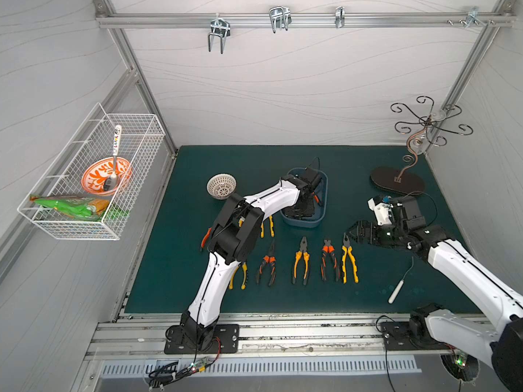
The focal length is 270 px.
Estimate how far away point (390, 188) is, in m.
1.085
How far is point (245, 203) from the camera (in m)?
0.611
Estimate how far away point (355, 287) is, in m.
0.848
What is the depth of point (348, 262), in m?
0.895
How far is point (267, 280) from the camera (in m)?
0.852
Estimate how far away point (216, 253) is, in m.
0.604
